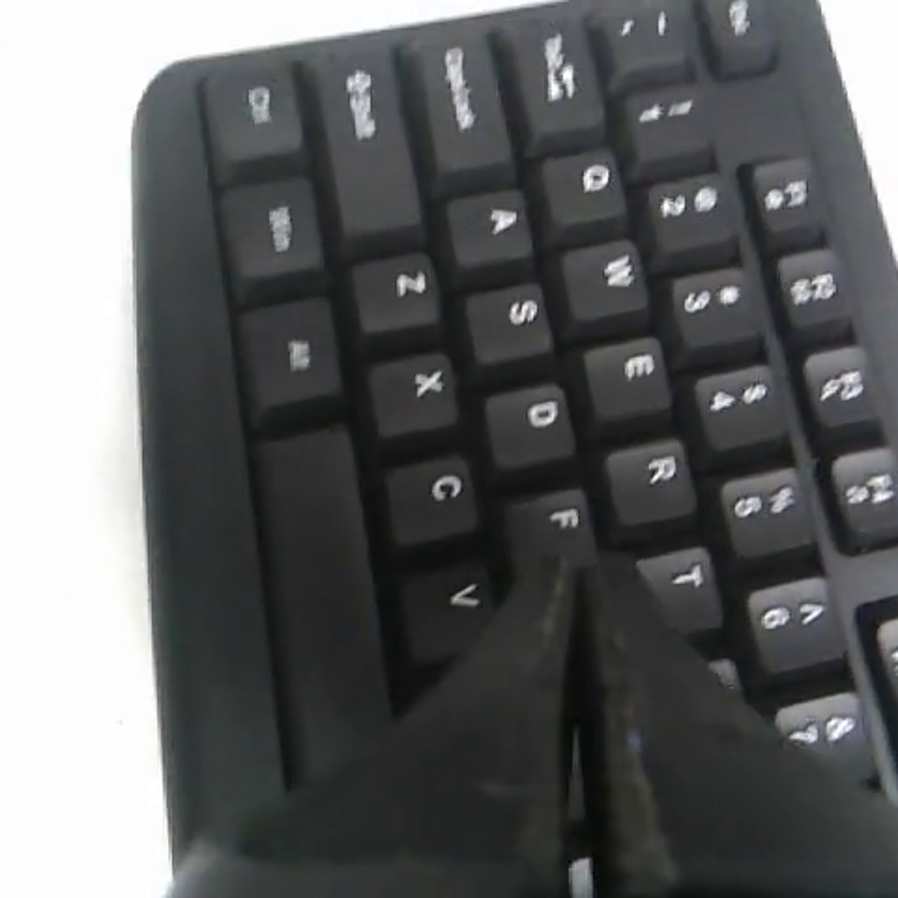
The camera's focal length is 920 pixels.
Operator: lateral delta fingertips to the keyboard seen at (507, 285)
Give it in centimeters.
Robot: Left 1.2 centimeters
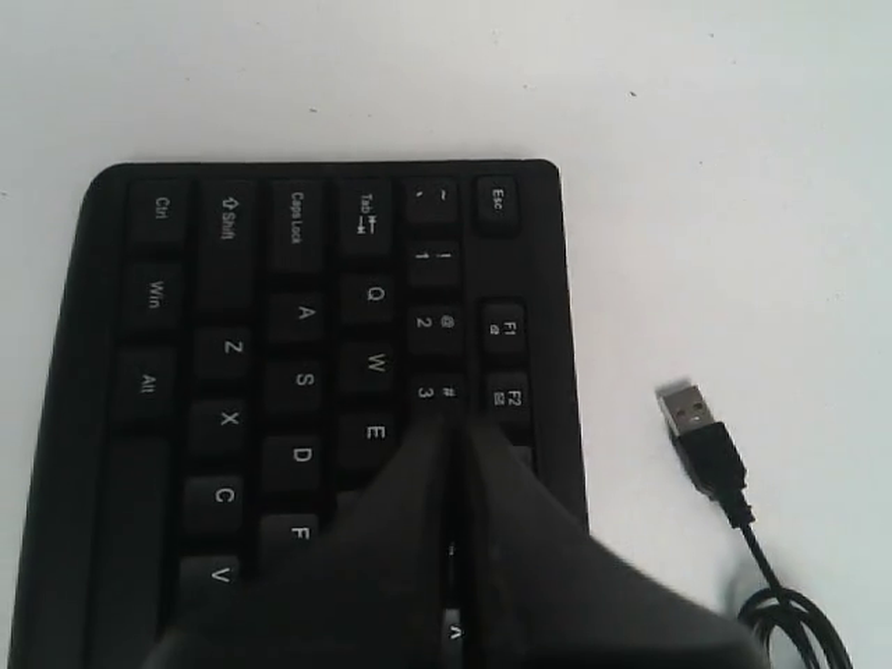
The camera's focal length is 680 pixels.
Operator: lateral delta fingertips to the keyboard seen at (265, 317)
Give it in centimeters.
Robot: Left 5.0 centimeters
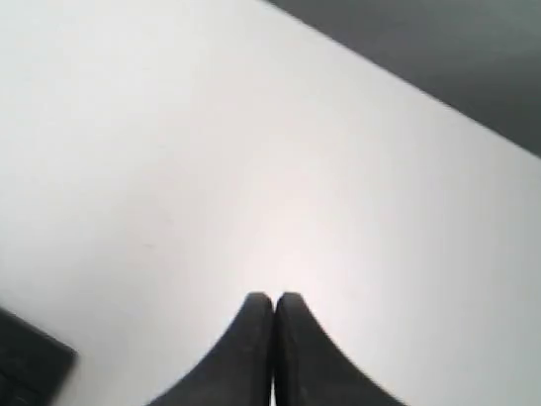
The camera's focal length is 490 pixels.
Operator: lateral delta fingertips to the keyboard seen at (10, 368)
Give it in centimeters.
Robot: Left 16.7 centimeters
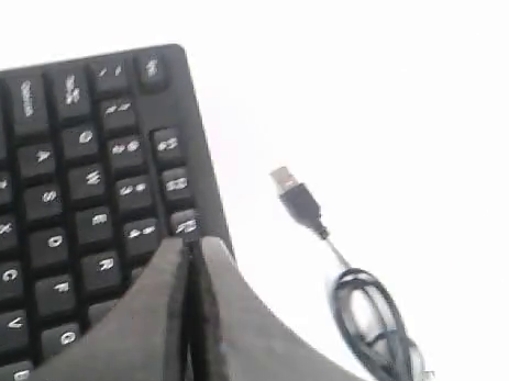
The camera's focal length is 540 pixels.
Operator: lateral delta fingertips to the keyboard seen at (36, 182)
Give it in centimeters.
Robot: Left 6.4 centimeters
